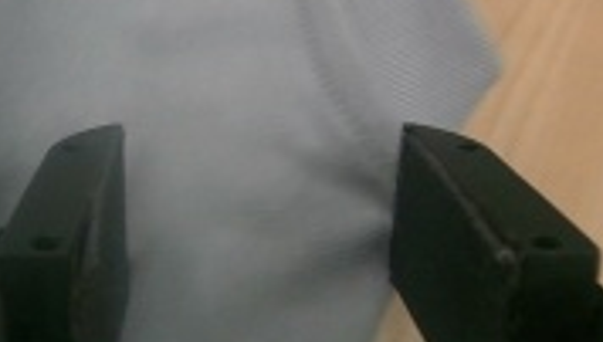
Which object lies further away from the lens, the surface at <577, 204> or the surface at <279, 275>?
the surface at <577, 204>
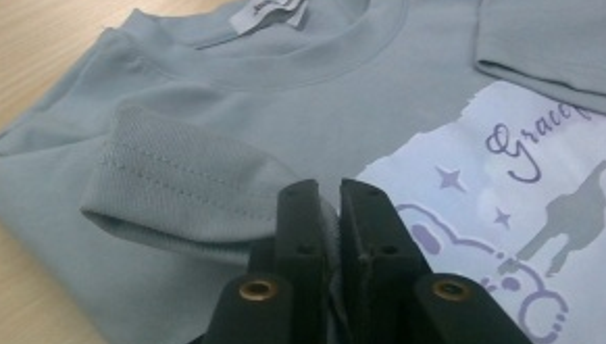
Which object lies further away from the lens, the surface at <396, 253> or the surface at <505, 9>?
the surface at <505, 9>
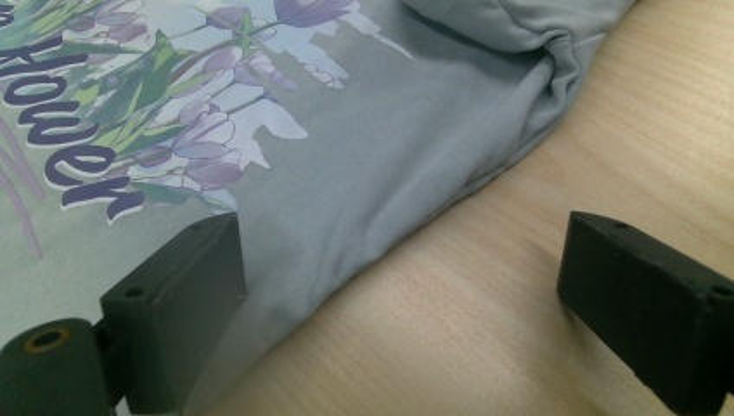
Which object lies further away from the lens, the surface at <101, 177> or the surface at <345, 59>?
the surface at <345, 59>
